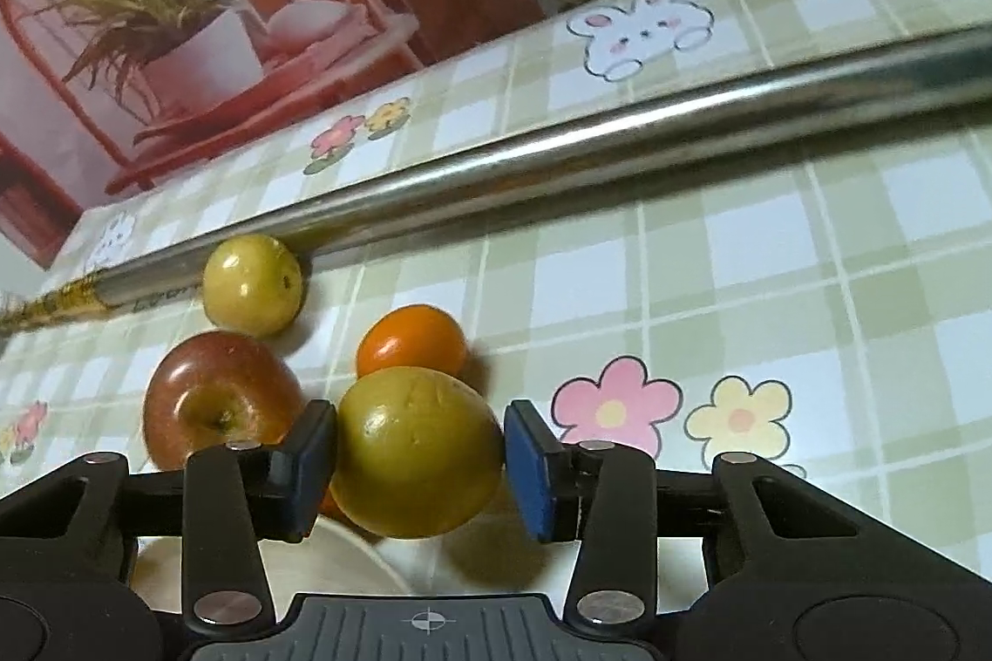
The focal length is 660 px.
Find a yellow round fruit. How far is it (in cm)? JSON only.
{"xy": [418, 463], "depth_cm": 13.3}
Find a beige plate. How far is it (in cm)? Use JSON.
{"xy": [331, 562], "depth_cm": 18.7}
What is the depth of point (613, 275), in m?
0.226
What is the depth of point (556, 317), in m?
0.229
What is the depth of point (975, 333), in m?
0.134
